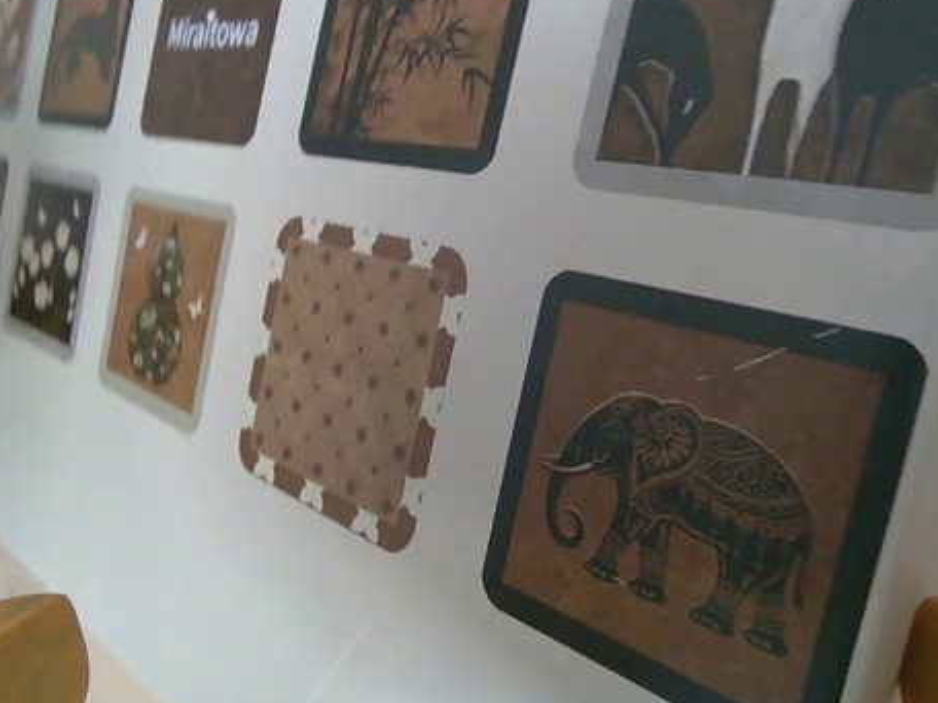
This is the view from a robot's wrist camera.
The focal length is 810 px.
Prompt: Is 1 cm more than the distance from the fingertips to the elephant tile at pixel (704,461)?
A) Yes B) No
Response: B)

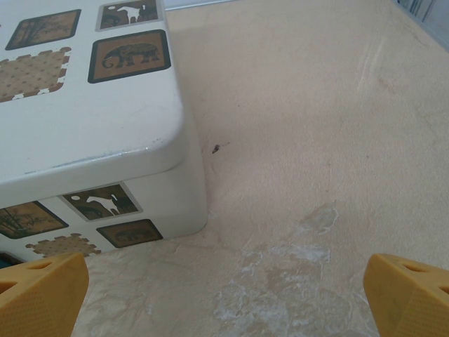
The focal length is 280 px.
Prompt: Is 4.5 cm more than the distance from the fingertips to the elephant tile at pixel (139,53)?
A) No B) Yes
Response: A)

